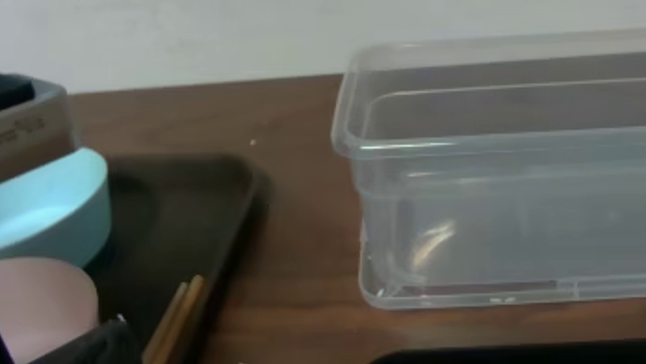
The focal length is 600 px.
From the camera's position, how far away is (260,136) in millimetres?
527

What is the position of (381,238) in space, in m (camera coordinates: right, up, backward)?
(0.032, -0.030, -0.320)

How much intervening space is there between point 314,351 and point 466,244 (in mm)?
97

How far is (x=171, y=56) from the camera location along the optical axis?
2.075 feet

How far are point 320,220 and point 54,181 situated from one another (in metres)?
0.188

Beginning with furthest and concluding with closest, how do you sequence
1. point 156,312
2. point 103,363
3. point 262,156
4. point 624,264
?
point 262,156, point 156,312, point 624,264, point 103,363

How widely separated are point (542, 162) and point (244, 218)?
21.3 centimetres

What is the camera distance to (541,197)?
29.5cm

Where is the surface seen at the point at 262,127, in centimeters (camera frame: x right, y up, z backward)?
(-5.0, 4.9, -54.4)

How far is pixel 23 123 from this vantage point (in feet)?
0.676

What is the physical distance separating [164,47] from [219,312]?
355 millimetres

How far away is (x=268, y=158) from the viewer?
49.4 centimetres

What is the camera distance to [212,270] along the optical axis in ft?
1.231

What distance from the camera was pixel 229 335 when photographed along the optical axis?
13.44 inches

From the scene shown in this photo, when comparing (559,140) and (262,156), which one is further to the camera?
(262,156)

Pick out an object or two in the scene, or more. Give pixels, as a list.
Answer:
- clear plastic rectangular tub (633, 173)

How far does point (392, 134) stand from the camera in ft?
1.229

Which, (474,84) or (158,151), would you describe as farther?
(158,151)
